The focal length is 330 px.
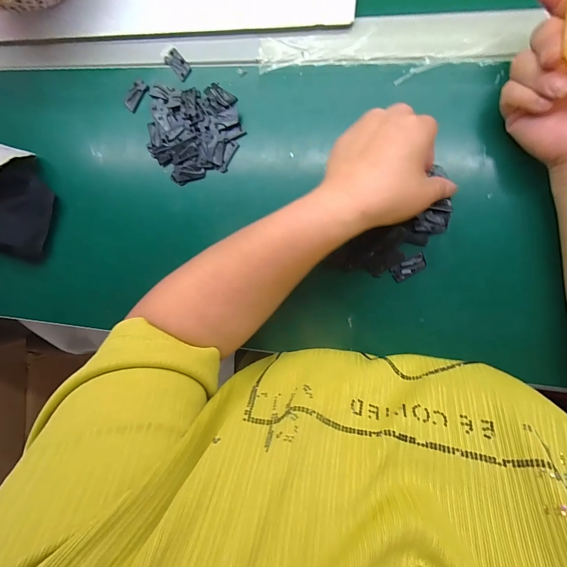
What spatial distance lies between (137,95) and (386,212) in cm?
30.7

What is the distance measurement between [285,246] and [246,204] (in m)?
0.131

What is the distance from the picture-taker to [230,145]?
0.348 metres

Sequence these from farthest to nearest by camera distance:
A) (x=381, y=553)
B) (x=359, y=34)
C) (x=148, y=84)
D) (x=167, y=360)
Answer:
(x=148, y=84)
(x=359, y=34)
(x=167, y=360)
(x=381, y=553)

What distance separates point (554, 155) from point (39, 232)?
518 millimetres

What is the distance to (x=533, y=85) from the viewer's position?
25.6cm

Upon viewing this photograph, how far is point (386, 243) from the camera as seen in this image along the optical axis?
323 millimetres

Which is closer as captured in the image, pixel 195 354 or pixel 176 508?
pixel 176 508

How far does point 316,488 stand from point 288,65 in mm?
372

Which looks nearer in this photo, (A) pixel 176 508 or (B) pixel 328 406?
(A) pixel 176 508

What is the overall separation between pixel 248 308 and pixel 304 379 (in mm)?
77

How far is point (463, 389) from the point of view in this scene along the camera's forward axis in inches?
8.60

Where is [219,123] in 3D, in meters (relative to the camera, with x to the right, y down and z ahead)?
(-0.068, -0.168, 0.343)

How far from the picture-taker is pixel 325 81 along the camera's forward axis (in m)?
0.331

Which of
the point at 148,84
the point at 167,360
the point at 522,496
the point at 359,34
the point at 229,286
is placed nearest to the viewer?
the point at 522,496

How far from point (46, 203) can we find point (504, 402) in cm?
48.2

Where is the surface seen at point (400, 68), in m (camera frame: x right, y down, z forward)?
(0.115, -0.211, 0.320)

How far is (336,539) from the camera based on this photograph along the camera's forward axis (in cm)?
15.7

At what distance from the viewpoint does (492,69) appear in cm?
30.3

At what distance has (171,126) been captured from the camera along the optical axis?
0.348m

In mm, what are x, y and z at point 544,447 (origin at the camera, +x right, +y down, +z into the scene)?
(148, 94, 186)

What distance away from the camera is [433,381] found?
0.225 m

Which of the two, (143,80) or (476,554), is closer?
(476,554)
